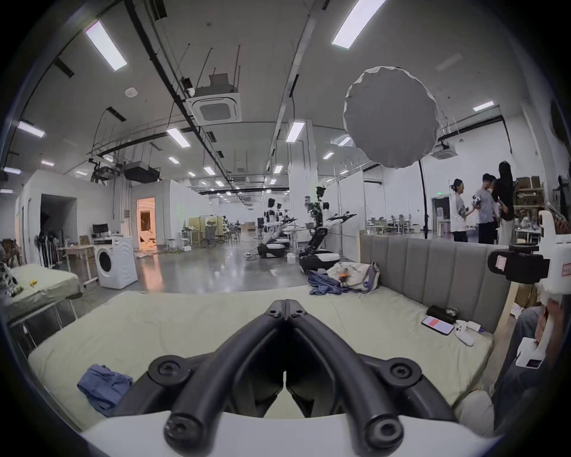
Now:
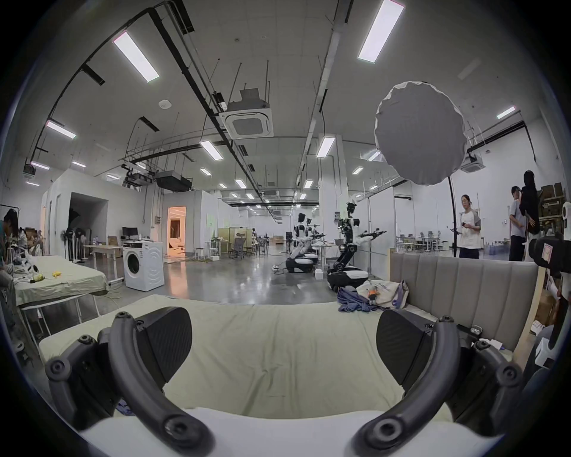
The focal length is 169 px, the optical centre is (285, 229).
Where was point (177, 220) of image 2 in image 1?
[147, 213]
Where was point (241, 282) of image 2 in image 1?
[214, 270]
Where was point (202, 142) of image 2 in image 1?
[169, 129]
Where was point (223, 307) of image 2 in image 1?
[194, 298]
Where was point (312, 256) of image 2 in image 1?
[283, 241]
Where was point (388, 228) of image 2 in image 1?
[358, 211]
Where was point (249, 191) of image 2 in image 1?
[218, 178]
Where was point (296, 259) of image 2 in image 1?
[268, 244]
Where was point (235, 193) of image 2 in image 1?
[205, 181]
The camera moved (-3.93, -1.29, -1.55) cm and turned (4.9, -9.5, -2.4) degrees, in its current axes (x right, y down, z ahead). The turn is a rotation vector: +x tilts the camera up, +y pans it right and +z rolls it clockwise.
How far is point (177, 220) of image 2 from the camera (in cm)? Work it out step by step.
Match in image 1: (147, 213)
Lens distortion: too large to triangulate
Depth by eye ≈ 667.2 cm
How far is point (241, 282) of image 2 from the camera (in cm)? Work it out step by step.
Match in image 1: (214, 270)
Lens distortion: small
Without the rotation = (214, 270) rotated by (-4.9, 9.5, 2.4) degrees = (242, 281)
Parallax in x = 242 − 241 = 1 px, too small to triangulate
Depth by eye ≈ 342.8 cm
